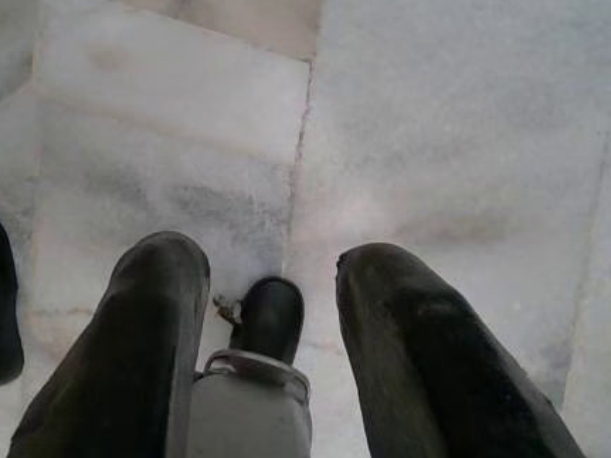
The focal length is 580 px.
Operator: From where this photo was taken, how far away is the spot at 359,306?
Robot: 3.6 in
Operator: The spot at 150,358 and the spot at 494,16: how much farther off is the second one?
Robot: 22.7 in
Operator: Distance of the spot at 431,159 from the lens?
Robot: 25.1 in
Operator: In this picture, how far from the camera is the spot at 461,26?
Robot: 25.1 in
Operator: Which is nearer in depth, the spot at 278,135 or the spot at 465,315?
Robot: the spot at 465,315
